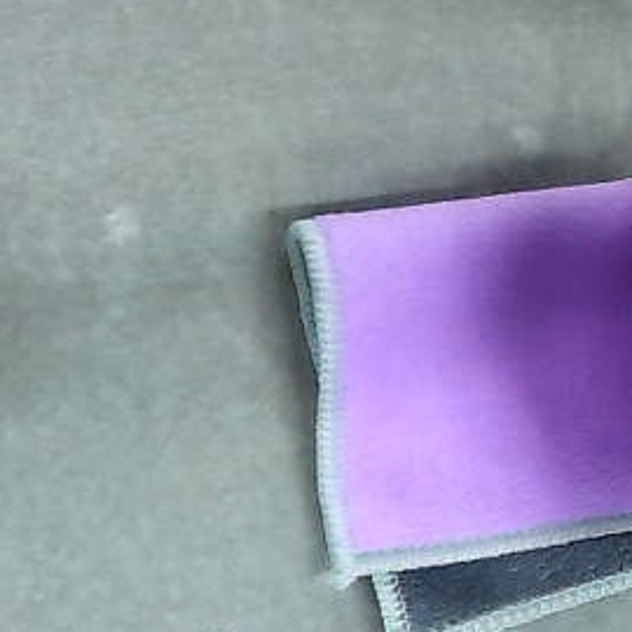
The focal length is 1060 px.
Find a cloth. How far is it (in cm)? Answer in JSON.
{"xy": [502, 385], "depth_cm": 30.1}
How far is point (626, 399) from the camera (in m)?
0.314
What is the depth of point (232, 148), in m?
0.296
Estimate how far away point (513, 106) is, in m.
0.331
